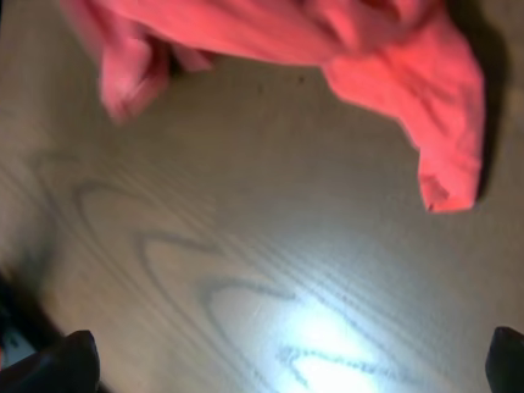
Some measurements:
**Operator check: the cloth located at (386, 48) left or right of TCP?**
right

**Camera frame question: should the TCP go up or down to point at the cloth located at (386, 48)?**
up

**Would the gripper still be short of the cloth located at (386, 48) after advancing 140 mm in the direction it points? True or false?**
true

